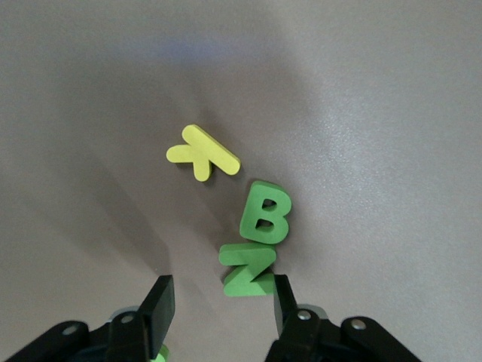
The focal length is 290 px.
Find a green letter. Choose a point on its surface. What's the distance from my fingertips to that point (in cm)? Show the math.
Where the fingertips would meet: at (223, 288), depth ≈ 16.4 cm
Green letter: at (263, 191), depth ≈ 14.9 cm
Forward = object depth - fingertip depth = 14.9 - 16.4 = -1.5 cm
Right of the fingertips ≈ 2.2 cm
Down from the fingertips ≈ -5.5 cm
Distance = √(forward² + right² + down²) = √((-1.5)² + 2.2² + (-5.5)²) = 6.1 cm
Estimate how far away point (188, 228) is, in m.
0.16
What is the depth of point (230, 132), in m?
0.15
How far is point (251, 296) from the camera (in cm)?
17.3
